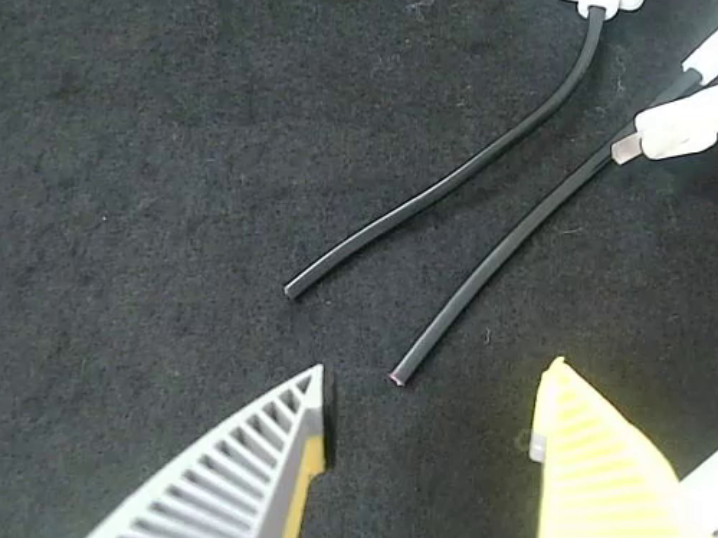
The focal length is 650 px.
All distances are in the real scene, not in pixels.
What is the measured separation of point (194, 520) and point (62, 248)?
0.136m

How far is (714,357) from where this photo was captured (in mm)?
170

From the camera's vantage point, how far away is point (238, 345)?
0.599 feet

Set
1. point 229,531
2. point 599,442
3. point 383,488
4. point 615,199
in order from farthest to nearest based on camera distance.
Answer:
point 615,199 → point 383,488 → point 599,442 → point 229,531

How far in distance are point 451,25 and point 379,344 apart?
10.7 cm

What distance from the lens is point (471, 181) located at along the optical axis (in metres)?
0.193

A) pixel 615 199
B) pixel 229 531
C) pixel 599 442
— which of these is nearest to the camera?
pixel 229 531

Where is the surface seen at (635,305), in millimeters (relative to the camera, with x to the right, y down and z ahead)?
(74, 10, 176)

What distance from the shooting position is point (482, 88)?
20.3cm

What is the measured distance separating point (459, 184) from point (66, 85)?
133mm

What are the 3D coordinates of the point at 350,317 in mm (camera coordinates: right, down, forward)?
(-2, 13, 182)

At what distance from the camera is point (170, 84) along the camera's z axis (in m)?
0.214

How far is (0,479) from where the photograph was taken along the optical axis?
17.7 cm

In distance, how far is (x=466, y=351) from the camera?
6.93 inches

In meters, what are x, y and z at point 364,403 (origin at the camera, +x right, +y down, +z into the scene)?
(0.002, 0.036, 0.174)

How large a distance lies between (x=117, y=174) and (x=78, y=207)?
15 mm

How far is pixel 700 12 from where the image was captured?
204 mm

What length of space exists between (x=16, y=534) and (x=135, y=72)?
0.467 ft

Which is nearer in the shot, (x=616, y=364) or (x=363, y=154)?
(x=616, y=364)

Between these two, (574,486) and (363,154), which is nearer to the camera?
(574,486)

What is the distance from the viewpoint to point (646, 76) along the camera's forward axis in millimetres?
199

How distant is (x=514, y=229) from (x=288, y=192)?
6.7 centimetres
